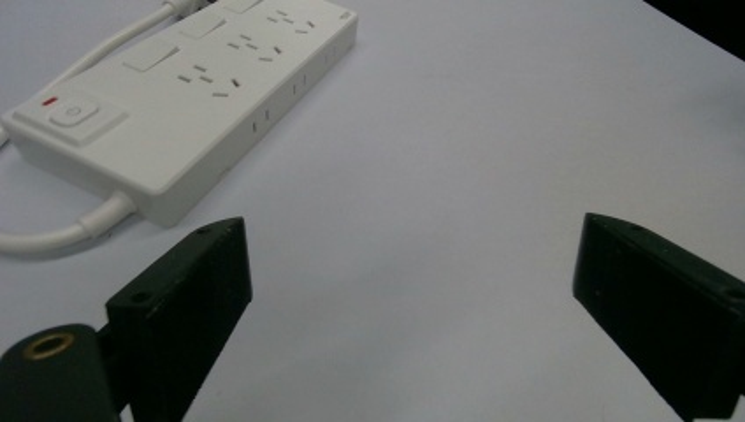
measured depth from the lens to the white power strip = 7.3 inches
